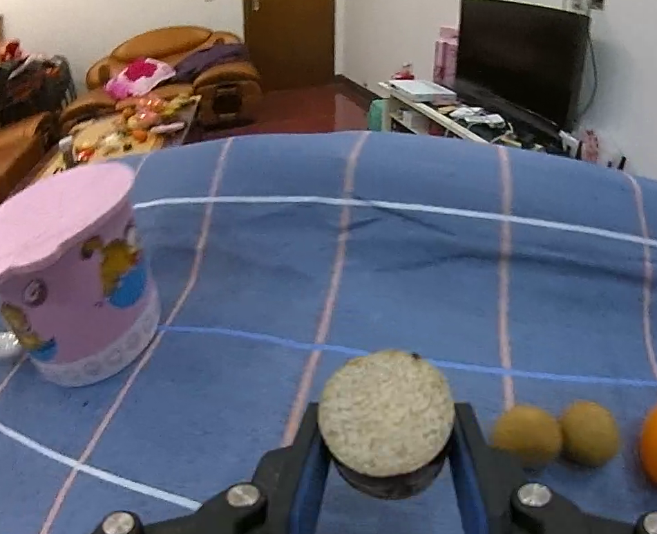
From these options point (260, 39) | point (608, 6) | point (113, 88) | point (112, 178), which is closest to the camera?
point (112, 178)

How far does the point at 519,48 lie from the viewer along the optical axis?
4.537 feet

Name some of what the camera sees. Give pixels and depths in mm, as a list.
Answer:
- round cake (387, 414): 96 mm

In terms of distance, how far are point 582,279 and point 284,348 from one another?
16.5 cm

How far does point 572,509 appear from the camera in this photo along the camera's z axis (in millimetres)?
62

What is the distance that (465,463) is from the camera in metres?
0.084

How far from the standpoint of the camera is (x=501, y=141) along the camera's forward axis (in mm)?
1351

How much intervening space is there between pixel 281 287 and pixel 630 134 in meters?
1.445

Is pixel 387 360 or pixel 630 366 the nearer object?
pixel 387 360

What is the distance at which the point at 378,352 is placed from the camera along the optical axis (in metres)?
0.108

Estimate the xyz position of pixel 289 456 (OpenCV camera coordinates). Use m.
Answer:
(-0.010, 0.043, 0.090)

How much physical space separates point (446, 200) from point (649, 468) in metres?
0.174

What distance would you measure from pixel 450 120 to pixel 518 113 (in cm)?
28.3

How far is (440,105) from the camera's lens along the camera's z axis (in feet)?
5.874

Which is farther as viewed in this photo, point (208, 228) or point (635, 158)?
point (635, 158)

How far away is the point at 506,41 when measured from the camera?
1444 millimetres

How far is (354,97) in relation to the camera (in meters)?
3.715

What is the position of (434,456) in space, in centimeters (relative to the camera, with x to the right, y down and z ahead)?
(2.3, 4.3, 8.7)
